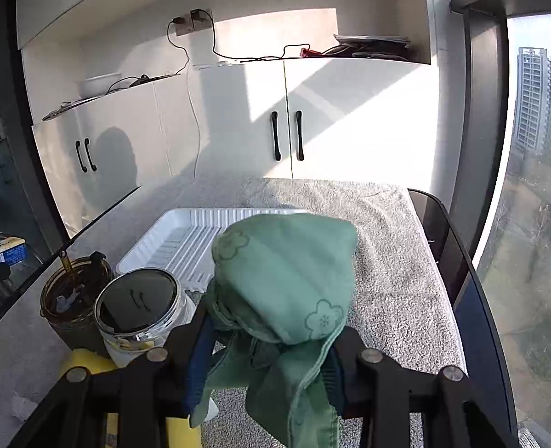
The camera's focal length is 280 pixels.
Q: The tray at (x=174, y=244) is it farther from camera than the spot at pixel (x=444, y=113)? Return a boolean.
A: false
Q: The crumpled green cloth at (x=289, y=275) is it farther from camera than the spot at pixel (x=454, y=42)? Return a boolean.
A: false
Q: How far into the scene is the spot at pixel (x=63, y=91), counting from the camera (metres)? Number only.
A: 0.919
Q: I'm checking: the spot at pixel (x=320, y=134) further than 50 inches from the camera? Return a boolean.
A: false
